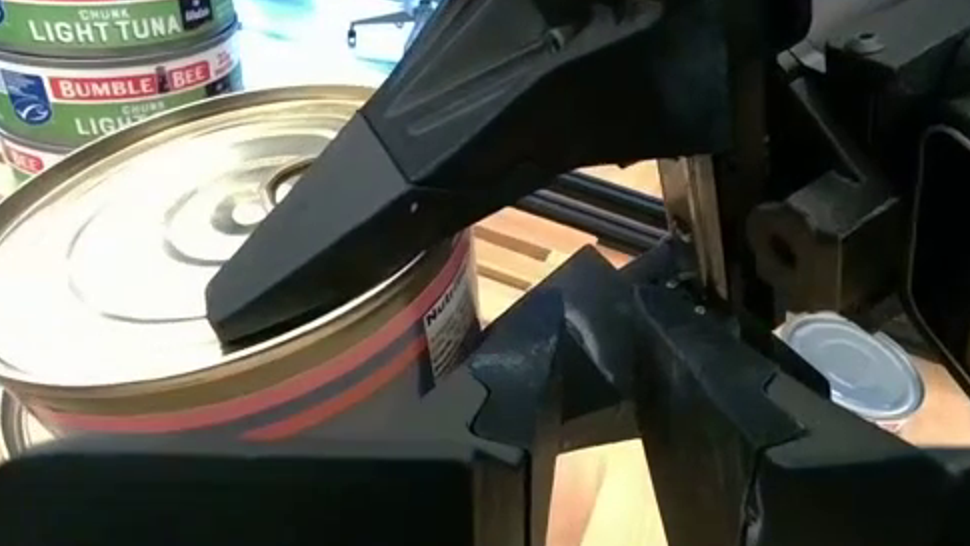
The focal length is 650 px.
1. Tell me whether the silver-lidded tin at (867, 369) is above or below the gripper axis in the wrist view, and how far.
Down 16.7 centimetres.
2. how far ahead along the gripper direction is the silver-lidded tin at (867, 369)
23.0 centimetres.
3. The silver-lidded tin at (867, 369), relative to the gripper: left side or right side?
Right.
